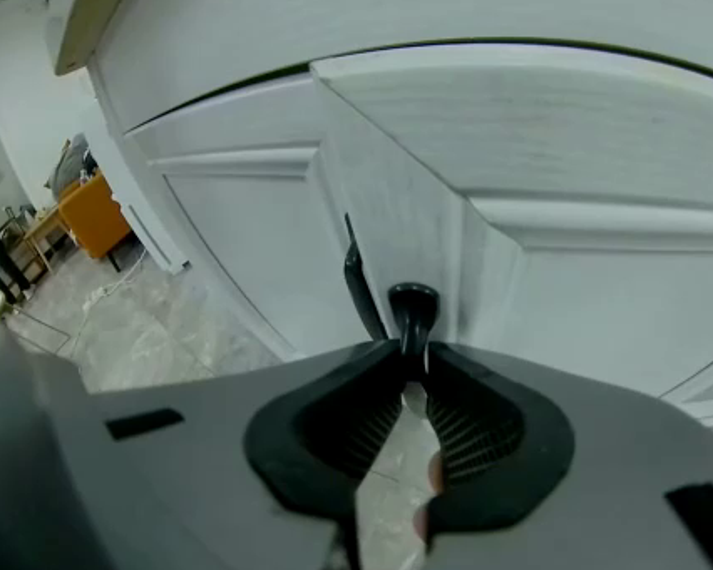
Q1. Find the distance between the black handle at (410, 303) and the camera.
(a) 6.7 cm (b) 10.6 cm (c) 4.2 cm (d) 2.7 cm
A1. b

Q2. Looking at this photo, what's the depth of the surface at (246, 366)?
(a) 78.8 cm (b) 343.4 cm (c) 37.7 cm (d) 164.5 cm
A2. a

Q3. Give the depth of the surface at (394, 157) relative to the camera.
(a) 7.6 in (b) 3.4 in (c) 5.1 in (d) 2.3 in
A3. b

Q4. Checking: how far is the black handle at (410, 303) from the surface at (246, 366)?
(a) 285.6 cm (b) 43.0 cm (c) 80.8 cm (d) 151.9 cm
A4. c

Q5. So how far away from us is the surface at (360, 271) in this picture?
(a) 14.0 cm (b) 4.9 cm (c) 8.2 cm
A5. a

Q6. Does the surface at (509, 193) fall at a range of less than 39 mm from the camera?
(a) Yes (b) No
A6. b

